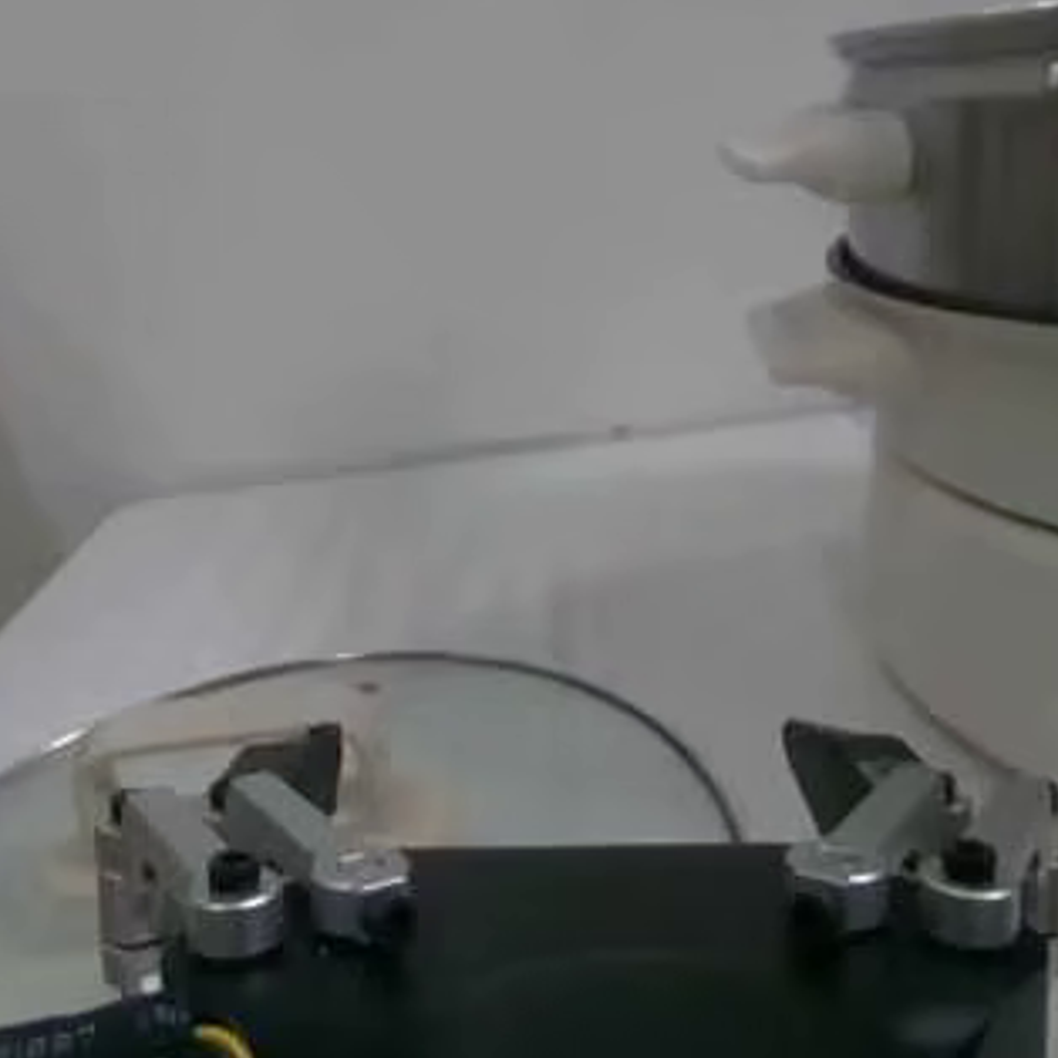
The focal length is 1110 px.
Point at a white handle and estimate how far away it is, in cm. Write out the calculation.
Location: (830, 149)
Edges: (817, 109), (817, 193)
Apparent size = 193 - 109 = 84 px
Actual size ≈ 2.5 cm
Distance from the camera = focal length · actual size / apparent size = 1110 · 2.5 / 84 = 33.0 cm
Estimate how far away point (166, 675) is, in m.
0.474
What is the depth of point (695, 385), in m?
0.678
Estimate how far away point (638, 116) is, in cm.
62.5
